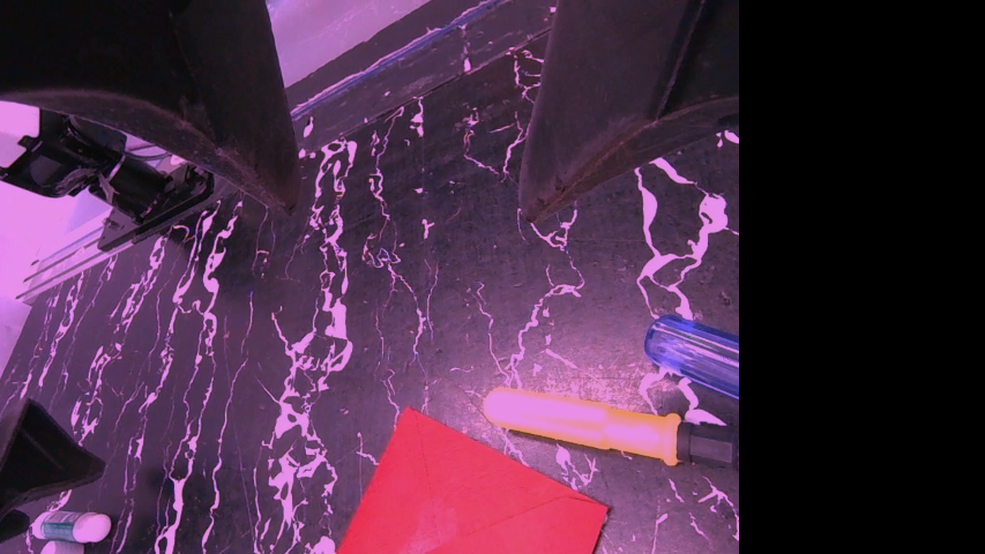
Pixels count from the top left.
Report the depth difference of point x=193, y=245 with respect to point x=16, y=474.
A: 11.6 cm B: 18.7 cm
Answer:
B: 18.7 cm
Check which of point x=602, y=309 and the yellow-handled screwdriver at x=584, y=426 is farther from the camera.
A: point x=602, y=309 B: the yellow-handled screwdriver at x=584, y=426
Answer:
A: point x=602, y=309
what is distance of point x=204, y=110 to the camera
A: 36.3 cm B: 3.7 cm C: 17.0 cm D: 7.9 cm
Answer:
D: 7.9 cm
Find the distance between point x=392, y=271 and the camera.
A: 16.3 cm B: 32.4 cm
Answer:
B: 32.4 cm
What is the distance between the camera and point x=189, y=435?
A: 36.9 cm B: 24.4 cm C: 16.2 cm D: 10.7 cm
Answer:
A: 36.9 cm
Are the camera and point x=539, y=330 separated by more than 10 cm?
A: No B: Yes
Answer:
B: Yes
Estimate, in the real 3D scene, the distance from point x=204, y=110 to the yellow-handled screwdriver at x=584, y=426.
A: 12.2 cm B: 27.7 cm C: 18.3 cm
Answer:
C: 18.3 cm
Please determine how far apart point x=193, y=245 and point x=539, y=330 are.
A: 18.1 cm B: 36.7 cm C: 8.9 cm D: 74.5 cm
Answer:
B: 36.7 cm
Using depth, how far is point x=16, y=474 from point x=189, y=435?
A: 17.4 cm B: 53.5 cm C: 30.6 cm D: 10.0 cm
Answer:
D: 10.0 cm
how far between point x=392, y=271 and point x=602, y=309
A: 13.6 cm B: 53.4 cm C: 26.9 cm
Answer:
A: 13.6 cm
